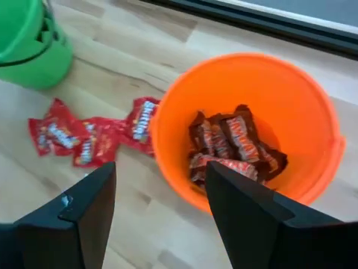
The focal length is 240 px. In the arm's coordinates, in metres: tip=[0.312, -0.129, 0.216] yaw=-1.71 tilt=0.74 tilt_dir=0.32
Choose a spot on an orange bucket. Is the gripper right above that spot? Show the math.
Orange bucket: pixel (294, 104)
Spot straight below the gripper: (217, 193)
Error right in the image ~ 0.083 m
Error up in the image ~ 0.075 m
Image right, in the arm's axes = (cos(yaw), sin(yaw)) = (cos(-1.71), sin(-1.71)) = (-0.139, -0.990)
Image up, in the arm's axes = (-sin(yaw), cos(yaw)) = (0.990, -0.139)
Move = error right * image right + error up * image up = 0.083 * (-0.139, -0.990) + 0.075 * (0.990, -0.139) = (0.063, -0.093) m
New position = tip + move = (0.312, -0.129) + (0.063, -0.093) = (0.375, -0.222) m
Length of the move = sqrt(0.063**2 + (-0.093)**2) = 0.112 m
Lined up (within 0.02 m)? 0.112 >= 0.02, so no
